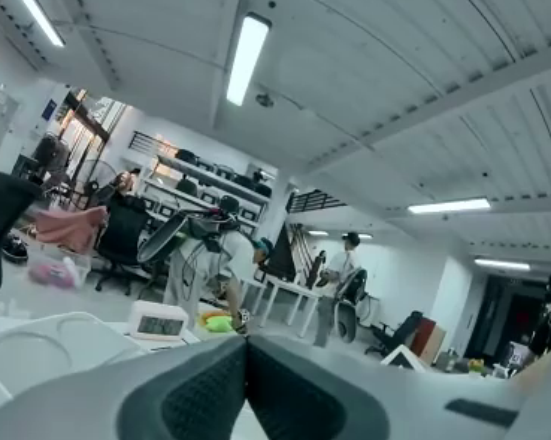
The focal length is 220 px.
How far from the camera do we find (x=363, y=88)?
2.029 m

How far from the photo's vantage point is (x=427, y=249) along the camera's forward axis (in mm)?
4503

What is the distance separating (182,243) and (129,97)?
3.326m

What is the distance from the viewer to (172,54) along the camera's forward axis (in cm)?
216.7

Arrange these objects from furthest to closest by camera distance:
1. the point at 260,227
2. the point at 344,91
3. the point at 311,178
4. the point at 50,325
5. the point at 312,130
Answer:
1. the point at 311,178
2. the point at 260,227
3. the point at 312,130
4. the point at 344,91
5. the point at 50,325

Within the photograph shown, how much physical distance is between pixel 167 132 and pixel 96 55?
223.8 cm

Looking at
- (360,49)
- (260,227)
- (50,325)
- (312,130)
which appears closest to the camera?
(50,325)

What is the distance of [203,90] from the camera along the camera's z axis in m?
2.747

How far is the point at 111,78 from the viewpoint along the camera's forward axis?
2.689m

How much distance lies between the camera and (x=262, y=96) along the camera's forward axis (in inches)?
84.13

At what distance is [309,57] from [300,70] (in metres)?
0.209

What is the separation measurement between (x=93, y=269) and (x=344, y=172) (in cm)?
401.0

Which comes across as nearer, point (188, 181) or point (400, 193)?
point (188, 181)

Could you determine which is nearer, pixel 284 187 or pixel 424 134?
pixel 424 134

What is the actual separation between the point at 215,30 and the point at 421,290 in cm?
549.2

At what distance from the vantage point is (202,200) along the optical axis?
3.165 meters

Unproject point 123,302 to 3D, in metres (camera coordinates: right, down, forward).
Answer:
(-1.542, 0.848, 1.905)

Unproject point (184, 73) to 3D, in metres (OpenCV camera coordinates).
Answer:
(-1.128, -1.926, 2.490)

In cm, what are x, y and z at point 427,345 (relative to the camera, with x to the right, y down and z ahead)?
(309.9, 243.6, 378.2)

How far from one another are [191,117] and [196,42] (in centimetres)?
158.8

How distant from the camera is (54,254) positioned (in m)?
1.626

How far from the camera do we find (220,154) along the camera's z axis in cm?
476.7

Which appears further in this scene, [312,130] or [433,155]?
[312,130]
